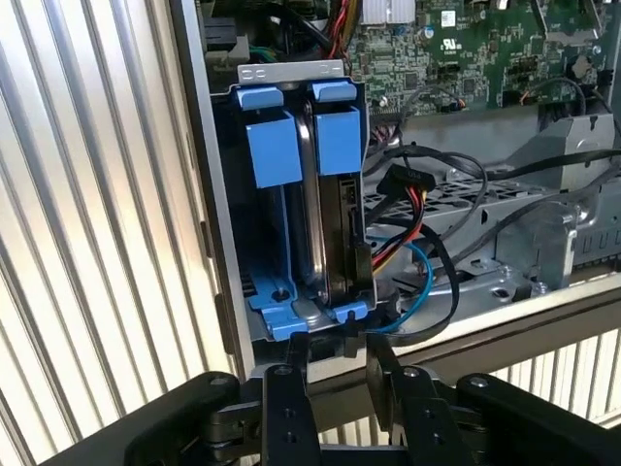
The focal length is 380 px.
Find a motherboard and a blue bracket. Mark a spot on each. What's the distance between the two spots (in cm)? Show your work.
Motherboard: pixel (486, 50), depth ≈ 33.0 cm
Blue bracket: pixel (340, 150), depth ≈ 16.9 cm
Difference in the image plane ≈ 18.7 cm
Depth difference = 33.0 - 16.9 = 16.1 cm
Straight-line distance = √(difference in the image plane² + depth difference²) = √(18.7² + 16.1²) = 24.7 cm
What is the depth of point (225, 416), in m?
0.101
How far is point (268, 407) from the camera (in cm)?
9.3
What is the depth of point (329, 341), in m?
0.189
